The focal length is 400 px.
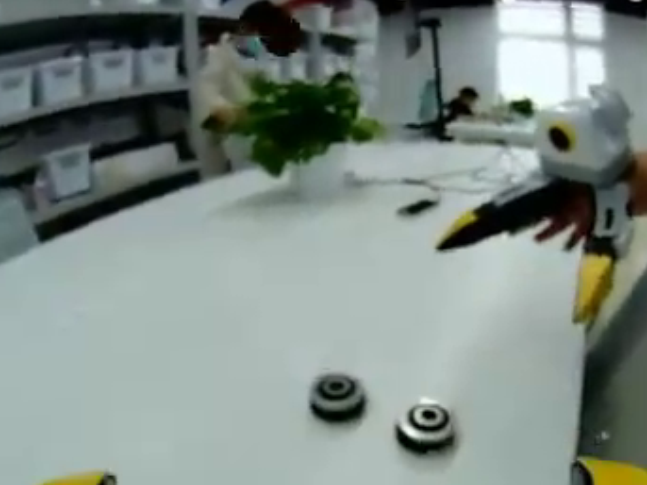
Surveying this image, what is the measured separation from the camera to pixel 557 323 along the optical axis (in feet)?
1.221

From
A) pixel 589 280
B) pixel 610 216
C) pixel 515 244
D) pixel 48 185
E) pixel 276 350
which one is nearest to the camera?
pixel 589 280

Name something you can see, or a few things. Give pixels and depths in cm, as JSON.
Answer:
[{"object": "potted green plant", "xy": [293, 119], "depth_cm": 88.3}]

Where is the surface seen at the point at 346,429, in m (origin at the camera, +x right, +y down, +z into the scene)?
(0.016, 0.138, 0.274)

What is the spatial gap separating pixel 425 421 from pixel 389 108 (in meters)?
5.035

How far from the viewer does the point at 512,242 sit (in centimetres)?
60.6

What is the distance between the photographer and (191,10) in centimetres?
232.0

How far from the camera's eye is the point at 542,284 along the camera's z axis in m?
0.460

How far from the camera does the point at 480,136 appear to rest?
3.455 metres

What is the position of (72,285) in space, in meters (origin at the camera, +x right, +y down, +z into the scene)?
(-0.443, 0.063, 0.605)

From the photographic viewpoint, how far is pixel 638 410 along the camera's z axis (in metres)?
0.223

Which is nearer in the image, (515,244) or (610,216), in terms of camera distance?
(610,216)

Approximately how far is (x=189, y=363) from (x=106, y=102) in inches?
94.74

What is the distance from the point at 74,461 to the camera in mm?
243

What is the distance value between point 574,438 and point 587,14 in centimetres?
531.0

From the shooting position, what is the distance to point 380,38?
473.3cm

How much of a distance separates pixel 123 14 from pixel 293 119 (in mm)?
1932

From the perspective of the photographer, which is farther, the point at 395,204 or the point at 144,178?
the point at 144,178
